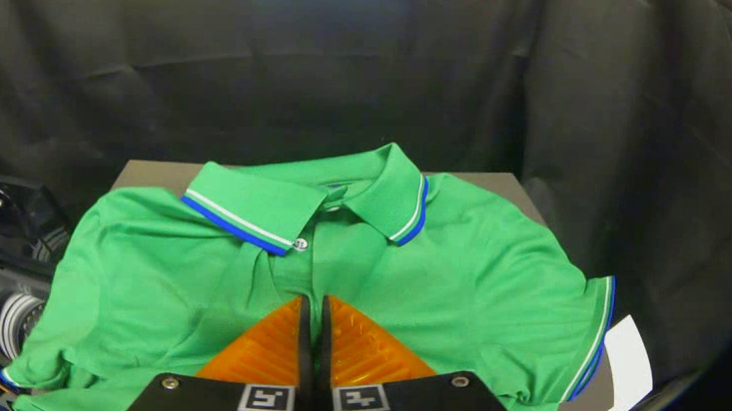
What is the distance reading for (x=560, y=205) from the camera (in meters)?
0.799

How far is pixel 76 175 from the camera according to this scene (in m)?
0.622

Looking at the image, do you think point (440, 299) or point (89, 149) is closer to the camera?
point (440, 299)

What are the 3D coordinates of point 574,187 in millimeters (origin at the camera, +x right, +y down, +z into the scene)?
(564, -34, 749)

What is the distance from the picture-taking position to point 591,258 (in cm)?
74.2

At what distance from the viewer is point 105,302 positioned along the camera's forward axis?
0.471 feet

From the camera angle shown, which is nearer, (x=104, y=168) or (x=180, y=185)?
(x=180, y=185)

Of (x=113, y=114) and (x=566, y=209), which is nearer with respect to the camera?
(x=113, y=114)

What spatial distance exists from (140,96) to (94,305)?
27.34 inches

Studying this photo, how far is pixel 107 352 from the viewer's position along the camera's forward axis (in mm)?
118

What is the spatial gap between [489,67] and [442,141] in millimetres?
285

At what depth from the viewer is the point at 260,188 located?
22.3cm

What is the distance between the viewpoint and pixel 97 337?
0.403ft

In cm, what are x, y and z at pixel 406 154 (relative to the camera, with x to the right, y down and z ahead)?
(12.1, -16.8, 93.5)

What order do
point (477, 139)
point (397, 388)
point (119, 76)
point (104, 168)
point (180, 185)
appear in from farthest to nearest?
point (477, 139) → point (104, 168) → point (119, 76) → point (180, 185) → point (397, 388)

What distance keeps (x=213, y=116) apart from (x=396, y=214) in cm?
65.8

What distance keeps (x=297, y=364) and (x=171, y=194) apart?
0.184 m

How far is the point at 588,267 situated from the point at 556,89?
22.21 inches

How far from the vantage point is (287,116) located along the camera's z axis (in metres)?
0.754

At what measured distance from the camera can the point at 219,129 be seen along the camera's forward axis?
0.729 metres

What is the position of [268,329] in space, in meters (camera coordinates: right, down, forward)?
(-0.036, 0.057, 0.115)

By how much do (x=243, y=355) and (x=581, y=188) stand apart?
88.9 centimetres

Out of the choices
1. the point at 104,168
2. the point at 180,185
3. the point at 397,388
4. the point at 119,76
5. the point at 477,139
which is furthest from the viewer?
the point at 477,139
